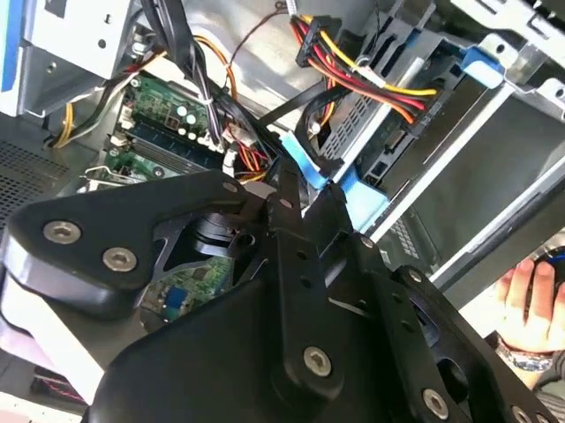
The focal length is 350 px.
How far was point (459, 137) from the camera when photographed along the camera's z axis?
166 millimetres

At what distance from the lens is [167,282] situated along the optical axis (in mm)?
420

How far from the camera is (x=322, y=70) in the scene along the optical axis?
0.168m

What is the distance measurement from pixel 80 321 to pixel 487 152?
0.809 feet

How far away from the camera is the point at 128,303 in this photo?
0.066m

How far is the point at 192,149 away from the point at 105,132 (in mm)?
89

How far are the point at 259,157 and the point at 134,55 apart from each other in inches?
4.65

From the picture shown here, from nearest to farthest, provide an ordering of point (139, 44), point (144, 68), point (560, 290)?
point (139, 44), point (144, 68), point (560, 290)

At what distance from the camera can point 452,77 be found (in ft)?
0.499

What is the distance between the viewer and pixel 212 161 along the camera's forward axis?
1.009 feet

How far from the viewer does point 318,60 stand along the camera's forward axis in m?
0.166

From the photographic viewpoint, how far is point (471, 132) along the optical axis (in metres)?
0.164

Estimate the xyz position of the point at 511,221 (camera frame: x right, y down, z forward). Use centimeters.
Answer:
(11.6, 0.6, 17.4)

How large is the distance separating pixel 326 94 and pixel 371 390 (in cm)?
15.8

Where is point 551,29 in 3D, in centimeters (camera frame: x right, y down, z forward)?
(9.9, -6.6, 12.7)

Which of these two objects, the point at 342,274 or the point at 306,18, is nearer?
the point at 342,274

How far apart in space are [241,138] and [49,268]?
0.207 meters

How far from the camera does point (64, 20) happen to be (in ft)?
0.442

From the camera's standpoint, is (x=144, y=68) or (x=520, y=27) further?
(x=144, y=68)

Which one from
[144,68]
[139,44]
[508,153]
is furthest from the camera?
[144,68]

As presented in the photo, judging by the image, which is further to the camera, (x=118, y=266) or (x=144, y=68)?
(x=144, y=68)

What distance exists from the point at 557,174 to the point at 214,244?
0.160 m

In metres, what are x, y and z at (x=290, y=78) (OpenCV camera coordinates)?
(0.009, -0.113, 0.302)
